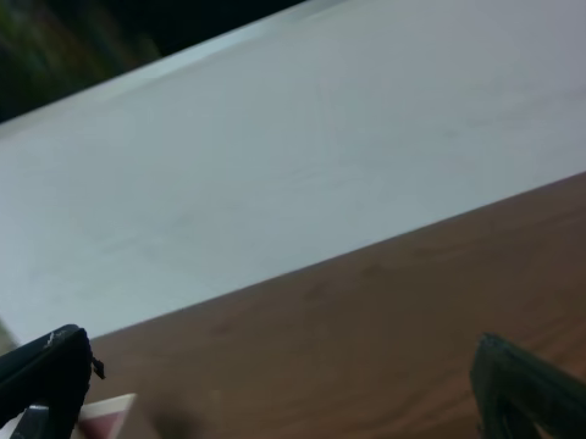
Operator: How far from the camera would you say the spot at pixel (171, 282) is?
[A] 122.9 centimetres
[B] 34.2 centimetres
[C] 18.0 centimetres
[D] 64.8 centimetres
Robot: [D]
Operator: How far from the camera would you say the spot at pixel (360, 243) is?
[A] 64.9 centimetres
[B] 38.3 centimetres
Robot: [A]
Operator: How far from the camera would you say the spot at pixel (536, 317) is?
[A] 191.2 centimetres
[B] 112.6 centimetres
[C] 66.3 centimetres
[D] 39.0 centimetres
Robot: [D]
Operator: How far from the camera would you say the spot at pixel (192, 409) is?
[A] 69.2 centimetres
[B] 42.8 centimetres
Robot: [B]
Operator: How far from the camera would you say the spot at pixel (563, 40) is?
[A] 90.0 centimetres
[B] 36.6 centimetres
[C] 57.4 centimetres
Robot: [C]
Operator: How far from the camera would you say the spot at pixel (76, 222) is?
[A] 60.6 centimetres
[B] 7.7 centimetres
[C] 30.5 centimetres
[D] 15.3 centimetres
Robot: [A]
